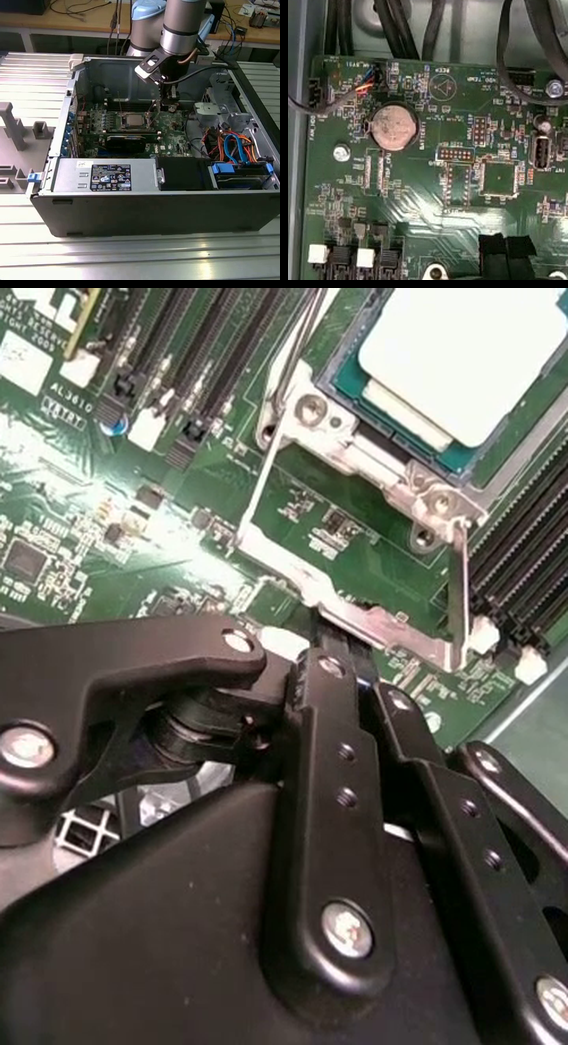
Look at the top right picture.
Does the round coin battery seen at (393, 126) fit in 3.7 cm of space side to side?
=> yep
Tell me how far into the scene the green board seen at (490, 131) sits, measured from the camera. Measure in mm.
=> 204
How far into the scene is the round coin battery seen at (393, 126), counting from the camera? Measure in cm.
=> 19.7
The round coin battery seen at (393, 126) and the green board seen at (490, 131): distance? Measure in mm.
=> 43
